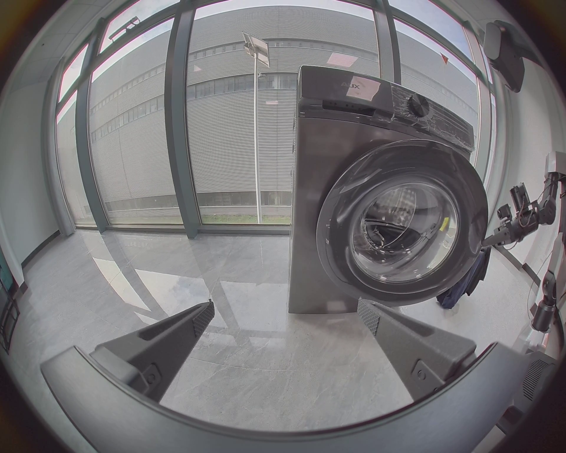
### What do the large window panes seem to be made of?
glass

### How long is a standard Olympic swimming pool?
An Olympic swimming pool is 50 metres long.

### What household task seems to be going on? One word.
laundry

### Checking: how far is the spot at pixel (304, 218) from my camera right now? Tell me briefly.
Roughly 0.394 metres.

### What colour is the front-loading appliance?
dark grey

